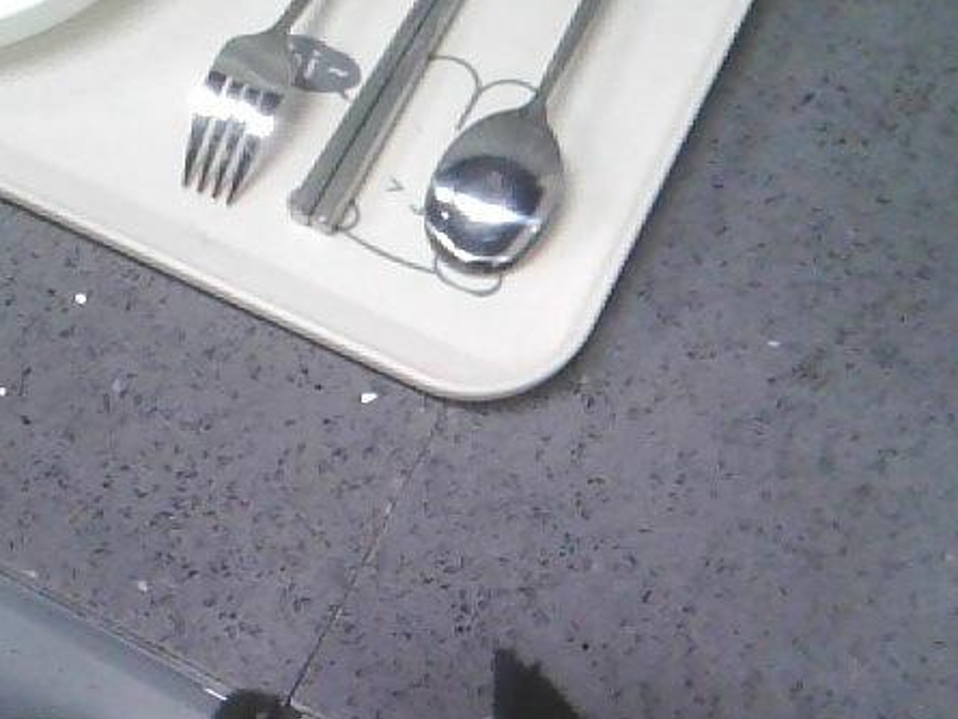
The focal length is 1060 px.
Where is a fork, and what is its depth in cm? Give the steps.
Pixel: (237, 100)
Edge pixels: (212, 69), (282, 97)
Span in pixels = sqrt((282 - 212)^2 + (97 - 69)^2) = 75 px
Real span: about 2.2 cm
Distance = focal length * real span / span in pixels = 1060 * 2.2 / 75 = 31.1 cm
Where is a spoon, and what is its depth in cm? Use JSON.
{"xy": [496, 192], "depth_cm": 30.1}
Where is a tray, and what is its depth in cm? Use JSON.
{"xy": [65, 121], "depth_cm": 32.3}
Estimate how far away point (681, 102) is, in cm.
31.8
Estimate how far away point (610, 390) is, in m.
0.293
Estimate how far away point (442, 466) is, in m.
0.287
